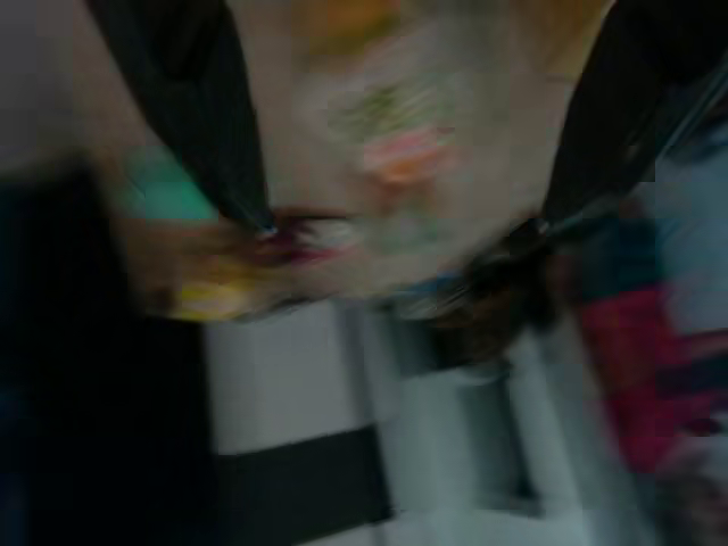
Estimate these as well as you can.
Give the depth of the spot at pixel (653, 54) relative to the camera.
0.07 metres.

Give the depth of the spot at pixel (208, 142) relative to the camera.
0.07 metres.

Give the depth of the spot at pixel (582, 187) relative to the camera.
0.09 metres.

